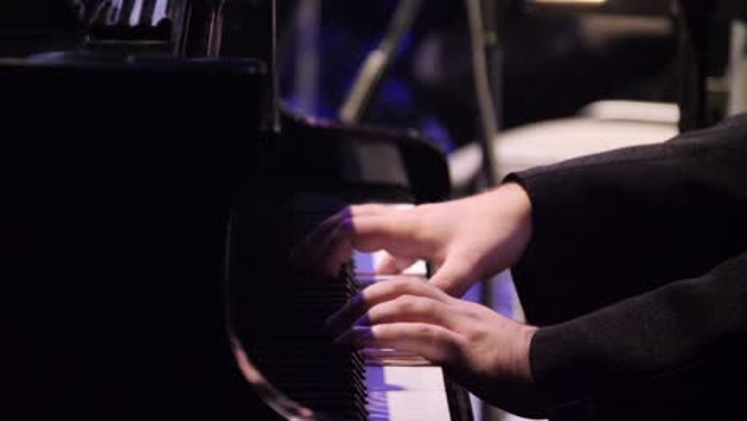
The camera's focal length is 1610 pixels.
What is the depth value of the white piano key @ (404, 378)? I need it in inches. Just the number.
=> 43
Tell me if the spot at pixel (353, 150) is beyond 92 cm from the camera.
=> Yes
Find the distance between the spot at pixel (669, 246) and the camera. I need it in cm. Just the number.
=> 119
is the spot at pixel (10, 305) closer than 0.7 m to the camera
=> No
